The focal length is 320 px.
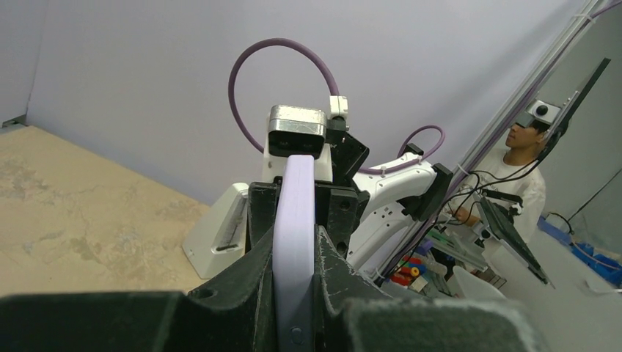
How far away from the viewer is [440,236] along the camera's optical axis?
4.743 feet

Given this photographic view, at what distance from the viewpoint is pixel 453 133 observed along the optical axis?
2.621 feet

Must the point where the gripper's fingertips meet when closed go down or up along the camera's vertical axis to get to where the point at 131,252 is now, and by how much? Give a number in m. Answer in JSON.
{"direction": "down", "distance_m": 0.119}

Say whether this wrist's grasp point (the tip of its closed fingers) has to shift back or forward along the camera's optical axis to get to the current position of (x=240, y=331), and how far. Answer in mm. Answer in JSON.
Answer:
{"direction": "back", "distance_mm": 99}

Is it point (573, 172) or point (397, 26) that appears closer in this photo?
point (397, 26)

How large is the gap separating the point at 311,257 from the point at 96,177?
80.7 centimetres

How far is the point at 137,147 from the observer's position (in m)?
0.819

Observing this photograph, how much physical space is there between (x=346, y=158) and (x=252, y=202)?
0.126m

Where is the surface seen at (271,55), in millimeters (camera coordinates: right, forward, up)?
(-105, 733, 288)

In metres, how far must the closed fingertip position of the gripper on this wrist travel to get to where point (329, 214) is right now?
0.095

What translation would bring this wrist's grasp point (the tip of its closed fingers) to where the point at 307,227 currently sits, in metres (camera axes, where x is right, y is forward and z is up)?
(0.005, -0.049, 0.009)

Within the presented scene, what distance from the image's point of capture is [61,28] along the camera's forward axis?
71.0cm

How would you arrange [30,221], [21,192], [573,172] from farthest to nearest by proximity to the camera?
[573,172]
[21,192]
[30,221]

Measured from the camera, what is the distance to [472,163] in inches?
31.38

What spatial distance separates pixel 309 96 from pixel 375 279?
0.558 metres

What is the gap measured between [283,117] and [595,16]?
80.0 cm

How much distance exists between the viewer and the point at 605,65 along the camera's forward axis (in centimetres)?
56.4

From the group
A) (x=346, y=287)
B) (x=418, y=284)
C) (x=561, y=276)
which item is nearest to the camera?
(x=346, y=287)

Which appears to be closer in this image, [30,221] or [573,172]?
[30,221]

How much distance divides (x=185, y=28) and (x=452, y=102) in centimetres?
65.0

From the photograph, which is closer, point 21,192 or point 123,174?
point 21,192

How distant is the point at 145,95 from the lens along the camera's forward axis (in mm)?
769

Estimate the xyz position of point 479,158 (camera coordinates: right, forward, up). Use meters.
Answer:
(0.412, 0.790, 0.052)

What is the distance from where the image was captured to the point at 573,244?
7.941 ft

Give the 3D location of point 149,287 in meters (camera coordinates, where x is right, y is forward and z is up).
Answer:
(-0.301, 0.564, -0.197)

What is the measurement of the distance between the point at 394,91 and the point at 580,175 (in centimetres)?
263.6

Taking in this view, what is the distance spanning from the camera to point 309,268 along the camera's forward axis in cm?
9.3
